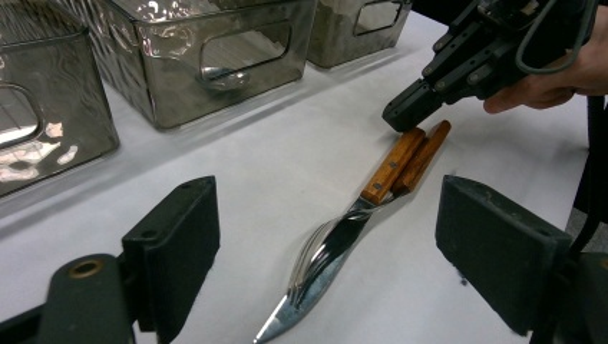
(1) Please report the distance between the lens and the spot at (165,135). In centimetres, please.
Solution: Close to 21.7 cm.
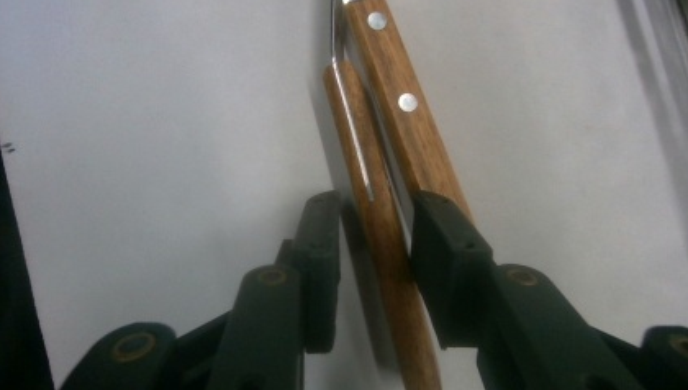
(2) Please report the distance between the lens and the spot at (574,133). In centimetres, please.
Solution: Close to 13.2 cm.
